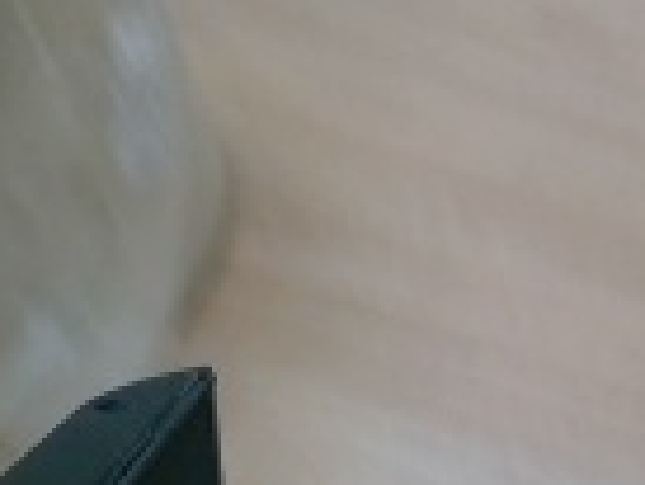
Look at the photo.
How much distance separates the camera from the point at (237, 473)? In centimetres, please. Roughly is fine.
About 19 cm
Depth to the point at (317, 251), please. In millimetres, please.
About 222 mm
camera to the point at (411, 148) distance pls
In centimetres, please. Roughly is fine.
About 24 cm
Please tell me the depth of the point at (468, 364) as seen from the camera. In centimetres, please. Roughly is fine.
About 19 cm
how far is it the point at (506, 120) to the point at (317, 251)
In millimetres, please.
About 55 mm
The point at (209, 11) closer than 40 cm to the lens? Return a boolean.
True
